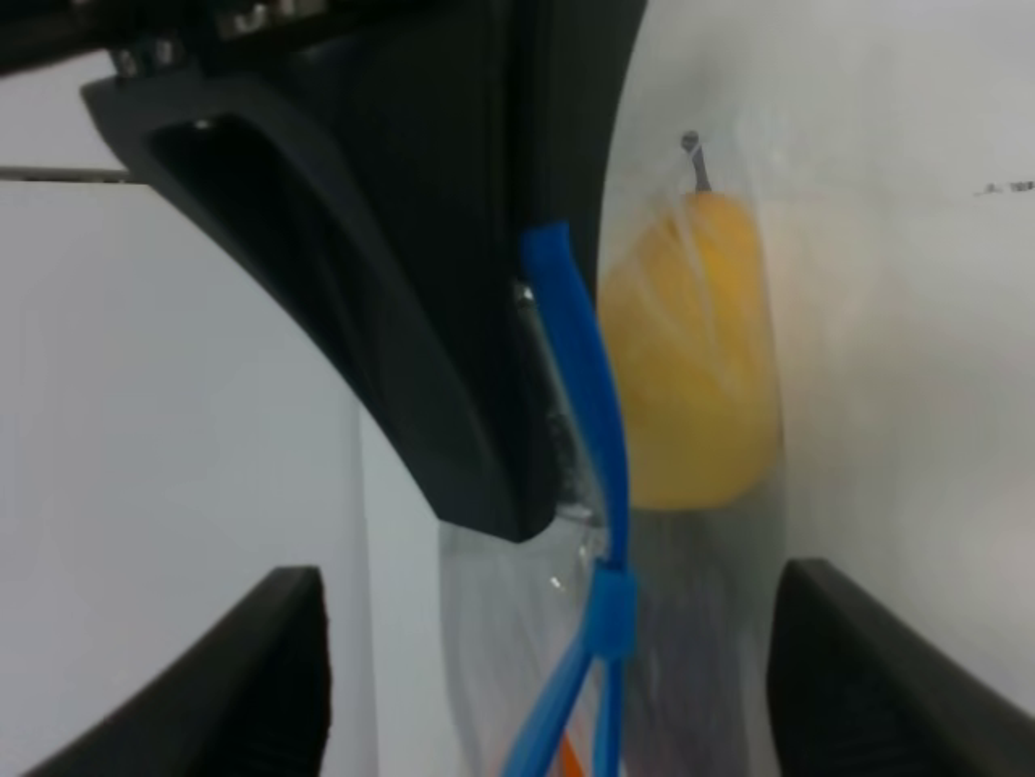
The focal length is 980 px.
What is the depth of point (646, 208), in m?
0.247
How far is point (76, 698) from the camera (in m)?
0.477
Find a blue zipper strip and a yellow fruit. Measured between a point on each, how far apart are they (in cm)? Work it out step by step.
Blue zipper strip: pixel (584, 405), depth ≈ 11.8 cm
Yellow fruit: pixel (696, 371), depth ≈ 23.6 cm
Difference in the image plane ≈ 3.4 cm
Depth difference = 23.6 − 11.8 = 11.8 cm
Distance = √(difference in the image plane² + depth difference²) = √(3.4² + 11.8²) = 12.3 cm
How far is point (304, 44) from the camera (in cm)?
8.8
